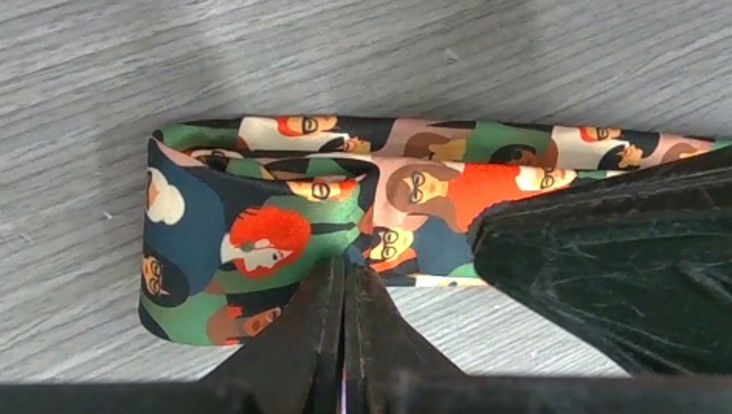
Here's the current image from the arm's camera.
How far is pixel column 652, row 106 away from pixel column 588, row 144?
A. 144 millimeters
B. 68 millimeters
C. 304 millimeters
D. 32 millimeters
=> D. 32 millimeters
Between pixel column 340, row 65 and pixel column 618, row 73, which is at greater depth?
A. pixel column 340, row 65
B. pixel column 618, row 73
=> B. pixel column 618, row 73
Find the distance between pixel column 618, row 73 and pixel column 69, row 70.
A. 353 millimeters
B. 231 millimeters
C. 151 millimeters
=> C. 151 millimeters
